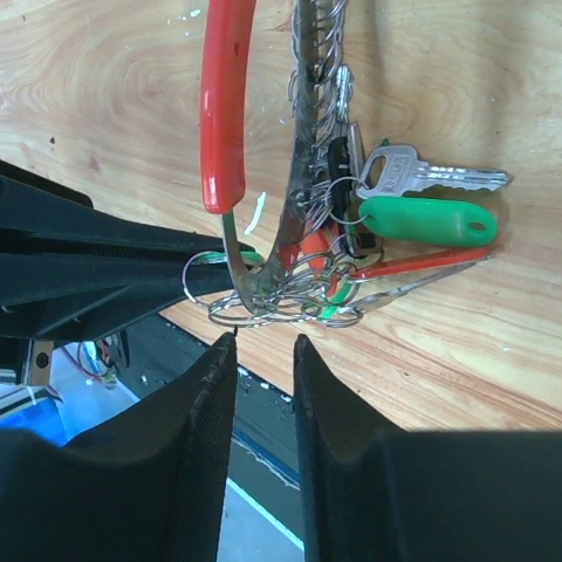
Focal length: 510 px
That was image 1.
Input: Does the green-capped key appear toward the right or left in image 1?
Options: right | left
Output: right
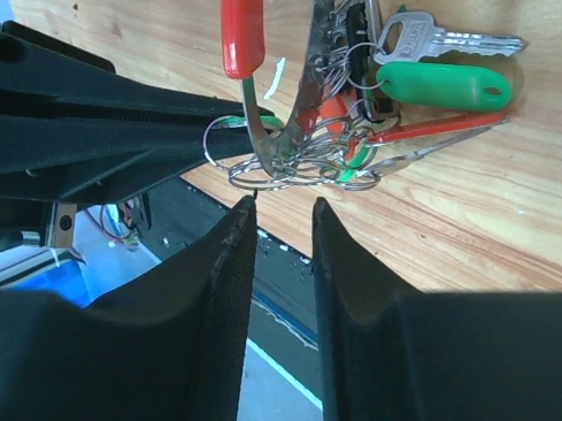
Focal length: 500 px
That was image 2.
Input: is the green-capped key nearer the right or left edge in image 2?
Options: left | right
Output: right
